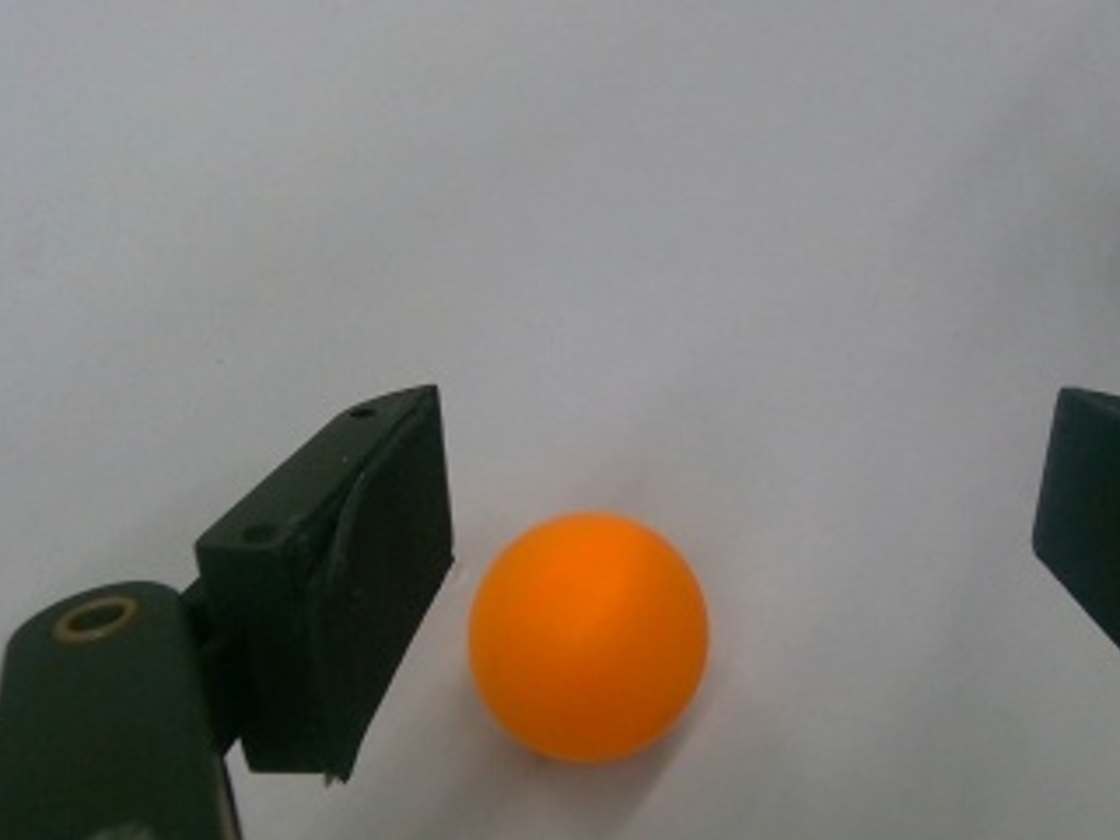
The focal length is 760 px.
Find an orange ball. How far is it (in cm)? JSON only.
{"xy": [589, 603], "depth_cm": 11.6}
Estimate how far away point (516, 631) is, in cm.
11.6
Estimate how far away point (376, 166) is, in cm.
19.5
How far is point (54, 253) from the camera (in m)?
0.168
